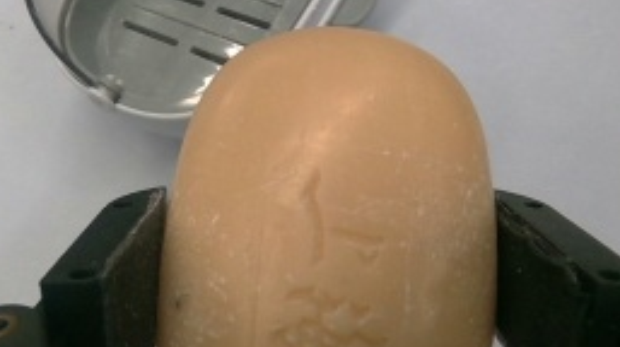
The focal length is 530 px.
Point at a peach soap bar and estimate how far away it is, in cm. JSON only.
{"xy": [326, 304], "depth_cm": 7.4}
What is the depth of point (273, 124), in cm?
8.1
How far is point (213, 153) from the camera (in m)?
0.08
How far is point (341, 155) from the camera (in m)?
0.08
